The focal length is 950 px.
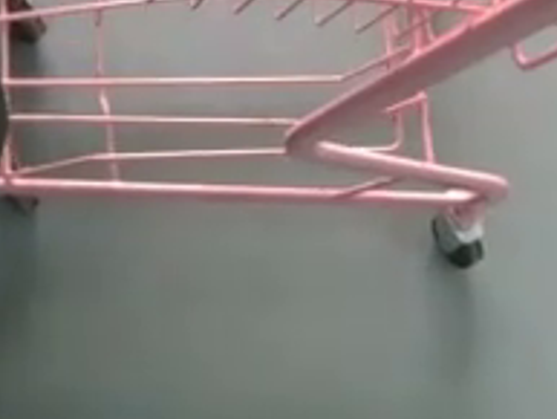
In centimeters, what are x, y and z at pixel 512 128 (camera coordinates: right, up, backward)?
(29.7, 10.3, -120.2)

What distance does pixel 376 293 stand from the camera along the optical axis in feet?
3.711

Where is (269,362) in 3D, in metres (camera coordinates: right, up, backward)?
(-0.009, -0.171, -1.092)

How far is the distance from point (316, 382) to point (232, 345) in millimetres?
104

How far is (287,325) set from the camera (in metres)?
1.102

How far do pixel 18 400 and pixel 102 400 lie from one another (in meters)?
0.087

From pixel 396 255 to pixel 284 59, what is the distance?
0.271m

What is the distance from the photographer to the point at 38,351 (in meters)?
1.048

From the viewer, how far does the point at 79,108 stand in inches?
43.09

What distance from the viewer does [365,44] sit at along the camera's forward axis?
1163 millimetres

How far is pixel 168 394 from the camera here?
106.6 centimetres

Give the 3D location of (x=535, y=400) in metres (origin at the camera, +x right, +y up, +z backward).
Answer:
(0.304, -0.224, -1.146)

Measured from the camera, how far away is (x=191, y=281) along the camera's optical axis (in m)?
1.089

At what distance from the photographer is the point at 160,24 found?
1.126 m

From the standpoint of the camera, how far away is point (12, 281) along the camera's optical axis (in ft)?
3.452
